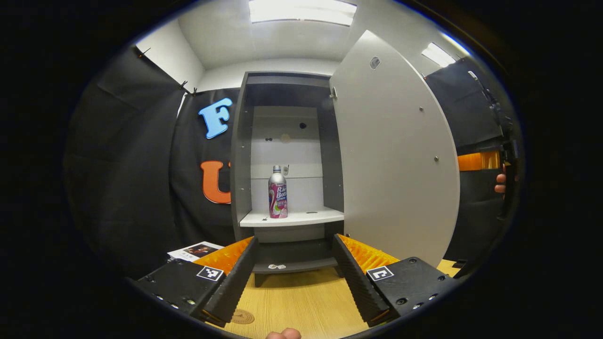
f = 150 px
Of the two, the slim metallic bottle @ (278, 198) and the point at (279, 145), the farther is the point at (279, 145).
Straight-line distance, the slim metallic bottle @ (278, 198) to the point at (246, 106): 42.0 centimetres.
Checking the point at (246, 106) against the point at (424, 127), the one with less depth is the point at (424, 127).
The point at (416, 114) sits 19.1 centimetres from the camera.
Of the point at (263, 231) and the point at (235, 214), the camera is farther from the point at (263, 231).
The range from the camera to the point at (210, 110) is 89.1 centimetres.
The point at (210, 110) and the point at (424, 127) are 119.7 centimetres apart.
